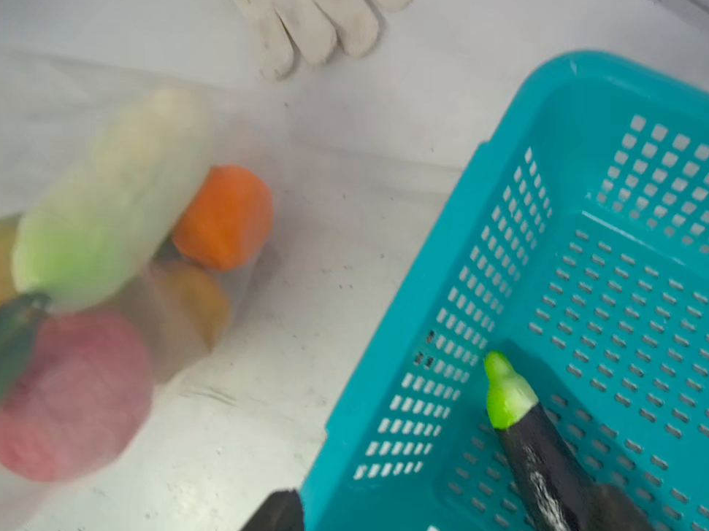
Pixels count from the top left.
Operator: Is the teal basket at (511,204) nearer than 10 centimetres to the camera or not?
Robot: Nope
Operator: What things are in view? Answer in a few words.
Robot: Teal basket, eggplant, bag of produce, white glove
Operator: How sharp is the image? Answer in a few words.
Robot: Slightly soft and hazy
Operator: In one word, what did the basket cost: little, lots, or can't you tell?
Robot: Unknown
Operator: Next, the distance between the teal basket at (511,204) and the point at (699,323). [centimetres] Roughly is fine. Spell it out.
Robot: Fourteen centimetres
